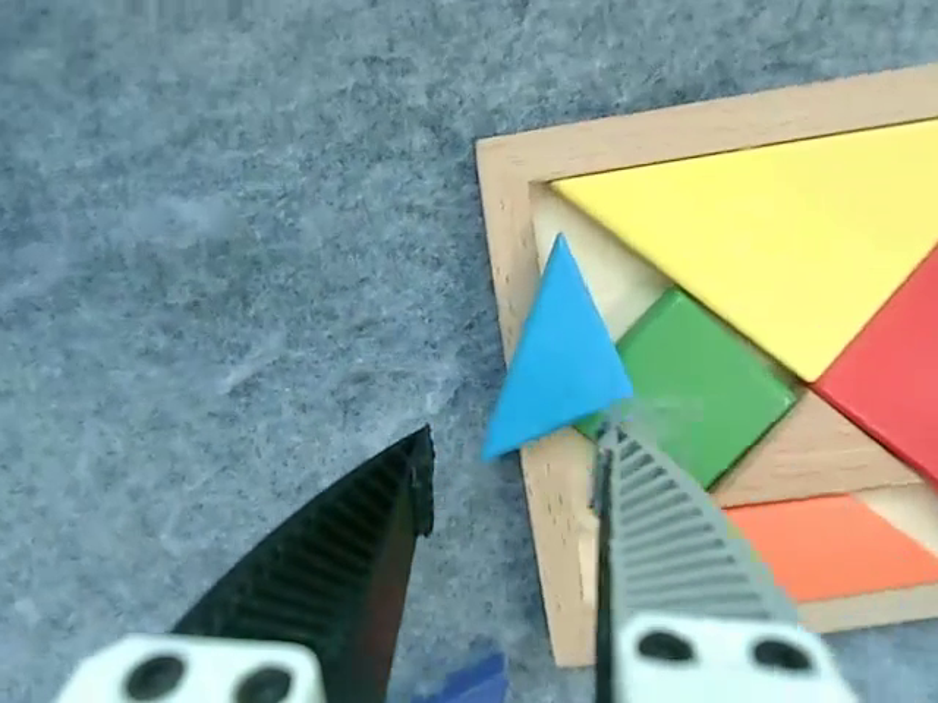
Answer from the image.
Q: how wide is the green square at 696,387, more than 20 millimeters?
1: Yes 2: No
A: 1
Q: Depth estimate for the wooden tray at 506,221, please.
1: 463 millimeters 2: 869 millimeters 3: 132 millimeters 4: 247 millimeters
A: 3
